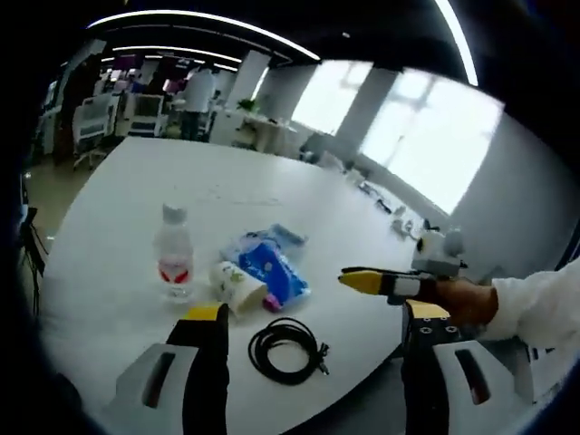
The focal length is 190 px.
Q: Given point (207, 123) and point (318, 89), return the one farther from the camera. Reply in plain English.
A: Between point (207, 123) and point (318, 89), the one lying at greater depth is point (318, 89).
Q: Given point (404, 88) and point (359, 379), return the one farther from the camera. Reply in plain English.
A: Between point (404, 88) and point (359, 379), the one lying at greater depth is point (404, 88).
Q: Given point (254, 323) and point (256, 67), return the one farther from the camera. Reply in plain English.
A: Between point (254, 323) and point (256, 67), the one lying at greater depth is point (256, 67).
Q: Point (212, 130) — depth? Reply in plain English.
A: The z-distance from the camera to point (212, 130) is 2.47 m.
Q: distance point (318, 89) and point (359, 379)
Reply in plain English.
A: Going straight from point (318, 89) to point (359, 379) covers 4.62 m.
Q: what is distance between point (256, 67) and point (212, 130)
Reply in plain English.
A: Going straight from point (256, 67) to point (212, 130) covers 3.27 m.
